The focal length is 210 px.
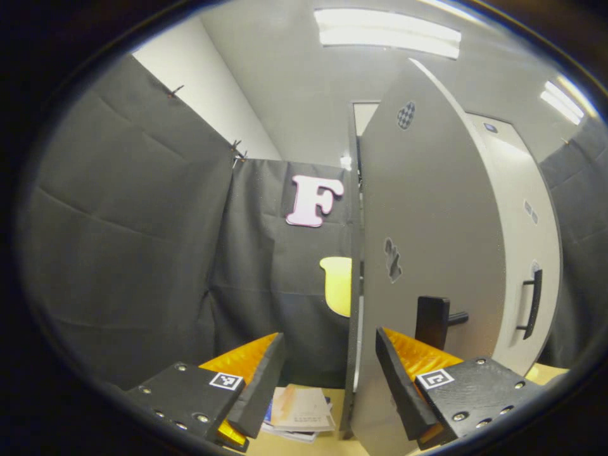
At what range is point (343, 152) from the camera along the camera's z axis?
3.020 m

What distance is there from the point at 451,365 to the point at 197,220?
0.962 meters

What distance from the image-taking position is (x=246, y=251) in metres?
0.901

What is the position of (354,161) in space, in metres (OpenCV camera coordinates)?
(0.102, -0.155, 0.386)

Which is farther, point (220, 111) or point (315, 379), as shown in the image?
point (220, 111)

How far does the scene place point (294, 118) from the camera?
2407mm

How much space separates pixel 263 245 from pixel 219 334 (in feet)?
1.737

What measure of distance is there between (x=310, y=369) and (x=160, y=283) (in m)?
0.740

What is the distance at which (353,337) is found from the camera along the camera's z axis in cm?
29.5

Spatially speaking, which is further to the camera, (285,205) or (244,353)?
(285,205)

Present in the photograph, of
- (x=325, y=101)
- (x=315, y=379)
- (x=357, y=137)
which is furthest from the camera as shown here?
(x=325, y=101)

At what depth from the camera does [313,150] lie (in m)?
3.076

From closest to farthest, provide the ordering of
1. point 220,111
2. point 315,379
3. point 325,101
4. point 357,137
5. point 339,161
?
point 357,137 < point 315,379 < point 220,111 < point 325,101 < point 339,161

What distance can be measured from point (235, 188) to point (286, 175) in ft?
0.970

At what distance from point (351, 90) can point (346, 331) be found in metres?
2.574

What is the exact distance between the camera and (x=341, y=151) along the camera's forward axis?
2.981 meters

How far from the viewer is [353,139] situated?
41.0 centimetres

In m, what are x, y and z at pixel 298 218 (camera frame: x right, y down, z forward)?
(-0.027, -0.050, 0.975)

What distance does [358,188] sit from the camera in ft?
1.212

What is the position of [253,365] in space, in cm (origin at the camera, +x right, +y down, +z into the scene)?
(-3.2, 9.0, 8.9)

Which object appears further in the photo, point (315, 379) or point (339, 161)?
point (339, 161)

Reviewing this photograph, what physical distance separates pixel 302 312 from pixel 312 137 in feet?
9.139

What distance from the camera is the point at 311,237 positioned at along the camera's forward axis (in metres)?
0.920
